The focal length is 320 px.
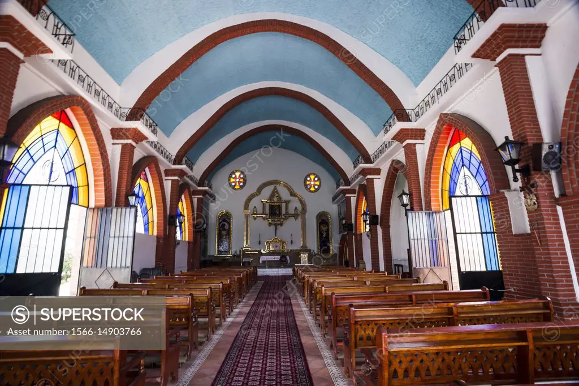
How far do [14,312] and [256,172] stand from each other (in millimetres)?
20603

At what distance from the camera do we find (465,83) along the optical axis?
6.95 metres

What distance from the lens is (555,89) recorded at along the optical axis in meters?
5.05

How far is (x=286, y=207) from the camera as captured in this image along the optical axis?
23000 mm

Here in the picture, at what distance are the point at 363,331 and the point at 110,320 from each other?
2.80 metres

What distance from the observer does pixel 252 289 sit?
12.9m

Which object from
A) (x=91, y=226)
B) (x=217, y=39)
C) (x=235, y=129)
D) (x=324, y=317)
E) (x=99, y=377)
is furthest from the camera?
(x=235, y=129)

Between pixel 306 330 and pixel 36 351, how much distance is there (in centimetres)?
479

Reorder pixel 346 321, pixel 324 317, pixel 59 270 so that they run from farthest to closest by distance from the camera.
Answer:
1. pixel 59 270
2. pixel 324 317
3. pixel 346 321

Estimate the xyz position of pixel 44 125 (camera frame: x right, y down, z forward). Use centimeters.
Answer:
(-585, -160, 757)

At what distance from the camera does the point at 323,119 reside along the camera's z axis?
17047 millimetres

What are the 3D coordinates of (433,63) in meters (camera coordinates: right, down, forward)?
(4.04, -3.63, 8.86)

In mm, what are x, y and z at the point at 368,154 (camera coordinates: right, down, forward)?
(3607, -1758, 14367)

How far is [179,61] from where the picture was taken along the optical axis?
10078 millimetres

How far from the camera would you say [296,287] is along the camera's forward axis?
13.1 metres

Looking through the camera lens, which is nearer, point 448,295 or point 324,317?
point 448,295

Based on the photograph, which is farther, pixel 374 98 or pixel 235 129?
pixel 235 129

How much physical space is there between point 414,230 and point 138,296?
23.5ft

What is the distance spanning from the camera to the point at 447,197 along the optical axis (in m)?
9.64

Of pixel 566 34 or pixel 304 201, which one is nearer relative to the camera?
pixel 566 34

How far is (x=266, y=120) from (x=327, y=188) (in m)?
7.21

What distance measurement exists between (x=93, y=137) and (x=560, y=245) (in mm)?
10415

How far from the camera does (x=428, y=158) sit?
363 inches
